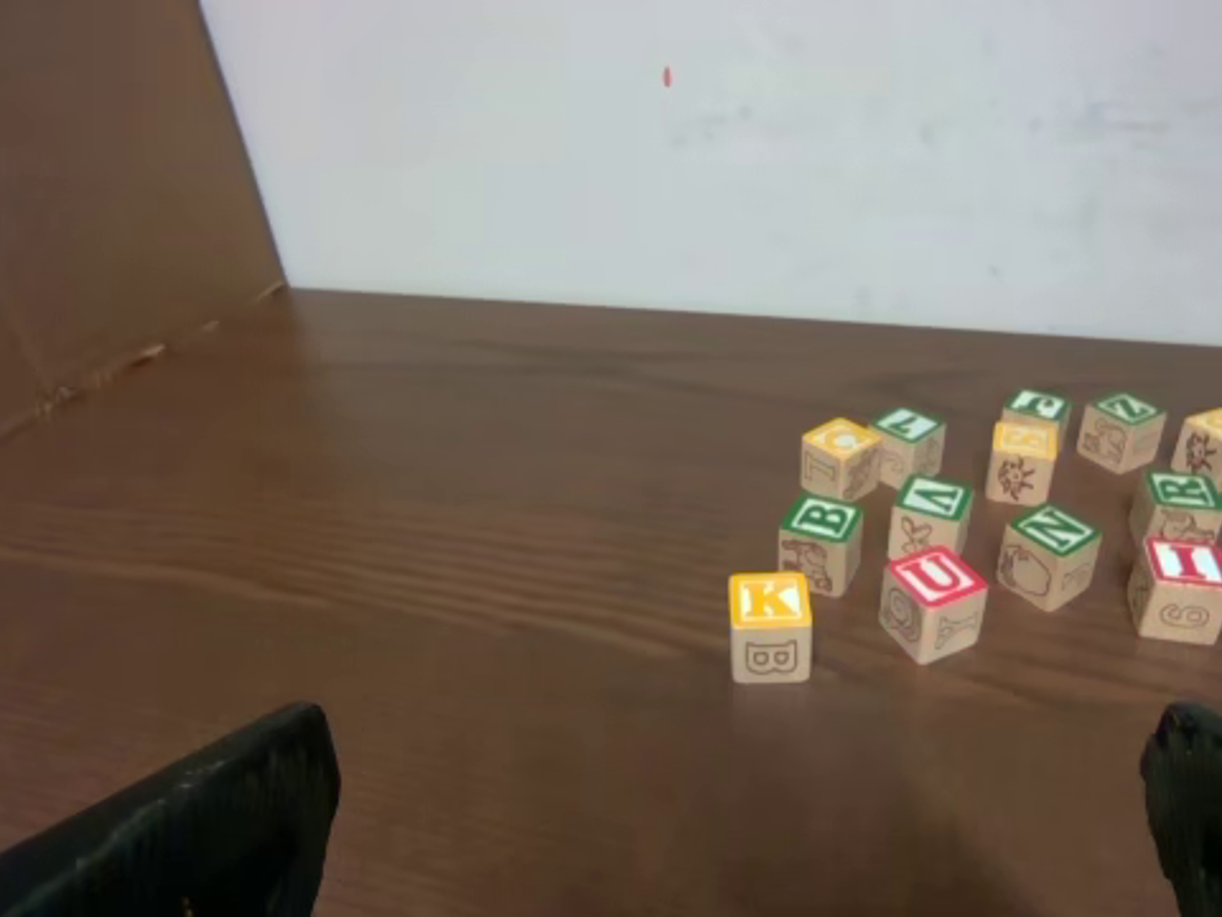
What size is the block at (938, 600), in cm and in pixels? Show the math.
Physical span ≈ 4.4 cm
Endpoints: (881, 624), (983, 583)
Span in the image = √((983 - 881)² + (624 - 583)²) = 110 px
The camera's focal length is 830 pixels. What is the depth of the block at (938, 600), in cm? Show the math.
Depth = focal length · physical span / span in the image = 830 · 4.4 / 110 = 33.2 cm
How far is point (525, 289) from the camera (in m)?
0.662
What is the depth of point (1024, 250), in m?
0.567
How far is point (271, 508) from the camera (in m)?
0.425
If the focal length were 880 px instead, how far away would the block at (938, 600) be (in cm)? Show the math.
Depth = focal length · physical span / span in the image = 880 · 4.4 / 110 = 35.2 cm
